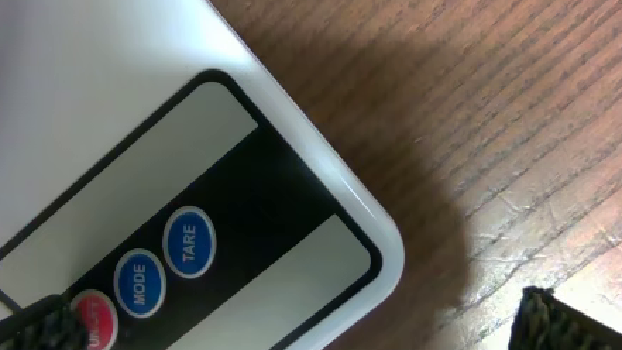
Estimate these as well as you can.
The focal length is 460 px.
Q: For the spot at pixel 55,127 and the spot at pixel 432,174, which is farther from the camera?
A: the spot at pixel 432,174
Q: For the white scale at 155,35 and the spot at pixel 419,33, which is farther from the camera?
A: the spot at pixel 419,33
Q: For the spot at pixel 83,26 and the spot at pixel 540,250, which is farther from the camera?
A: the spot at pixel 540,250
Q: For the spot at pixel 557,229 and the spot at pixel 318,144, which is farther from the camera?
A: the spot at pixel 557,229
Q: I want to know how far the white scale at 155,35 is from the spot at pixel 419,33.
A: 2.3 in
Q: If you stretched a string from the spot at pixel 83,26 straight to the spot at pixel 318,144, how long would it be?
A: 2.0 in
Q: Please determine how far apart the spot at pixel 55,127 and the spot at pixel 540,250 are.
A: 4.4 in
